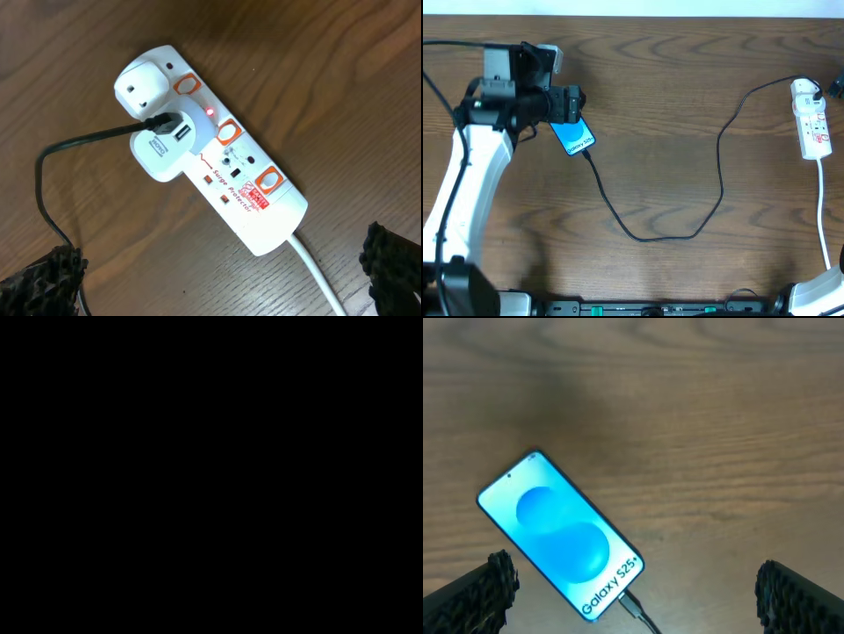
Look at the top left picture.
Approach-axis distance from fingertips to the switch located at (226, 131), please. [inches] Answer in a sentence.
The forward distance from the fingertips along the gripper's axis to the switch located at (226, 131) is 6.4 inches.
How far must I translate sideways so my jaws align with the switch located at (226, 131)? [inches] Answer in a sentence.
To be in line with the switch located at (226, 131), the fingertips should slide 0.5 inches right.
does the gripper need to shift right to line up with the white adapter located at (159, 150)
No
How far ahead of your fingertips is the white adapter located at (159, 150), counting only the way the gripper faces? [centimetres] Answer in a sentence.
To be level with the white adapter located at (159, 150), the gripper must still advance 13.3 centimetres.
